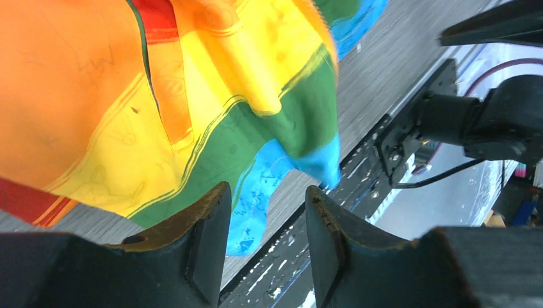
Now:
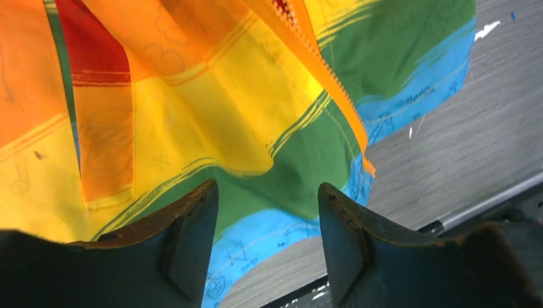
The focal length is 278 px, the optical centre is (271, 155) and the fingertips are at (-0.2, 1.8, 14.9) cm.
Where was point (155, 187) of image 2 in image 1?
[206, 127]
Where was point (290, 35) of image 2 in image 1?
out of view
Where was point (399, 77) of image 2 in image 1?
[354, 1]
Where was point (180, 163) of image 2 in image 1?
[218, 104]
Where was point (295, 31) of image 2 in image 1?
out of view
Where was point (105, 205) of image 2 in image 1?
[183, 147]
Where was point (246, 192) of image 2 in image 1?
[263, 127]
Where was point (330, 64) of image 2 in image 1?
[320, 8]
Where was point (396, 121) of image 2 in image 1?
[353, 38]
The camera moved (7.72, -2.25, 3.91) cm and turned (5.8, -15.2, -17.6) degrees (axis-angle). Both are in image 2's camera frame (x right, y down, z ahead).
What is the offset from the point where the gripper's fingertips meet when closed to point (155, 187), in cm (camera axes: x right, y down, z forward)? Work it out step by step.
Same point in image 1: (206, 127)
Lens distortion: small
Without the rotation = (206, 127) rotated by (-5.8, 15.2, 17.6) degrees = (287, 149)
Disparity in x = 287 - 155 = 132 px
Pixels from centre = 287 - 271 = 16 px
Depth = (focal length * move right - pixels from centre * move ahead) / disparity = (278 * 7.72 - 16 * 3.91) / 132 = (2146.16 - 62.56) / 132 = 2083.6 / 132 = 15.8 cm
Right of the camera = (x - centre x) * depth / focal length = (155 - 271) * 15.8 / 278 = -6.6 cm
Down from the camera = (y - centre y) * depth / focal length = (187 - 155) * 15.8 / 278 = 1.8 cm
From the fingertips = (right, down, depth) - fingertips = (-6.6, 1.8, 15.8) - (-0.2, 1.8, 14.9) = (-6.4, 0.0, 0.9) cm
Would closing now pinch that exact spot? no
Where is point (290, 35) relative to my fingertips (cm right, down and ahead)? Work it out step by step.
Same point in image 1: out of view, so can't triangulate
Depth by eye: about 13.3 cm
Right of the camera = (x - centre x) * depth / focal length = (290 - 271) * 13.3 / 278 = 0.9 cm
Down from the camera = (y - centre y) * depth / focal length = (35 - 155) * 13.3 / 278 = -5.7 cm
From the fingertips = (right, down, depth) - fingertips = (0.9, -5.7, 13.3) - (-0.2, 1.8, 14.9) = (1.1, -7.5, -1.6) cm
Would closing now pinch that exact spot? no
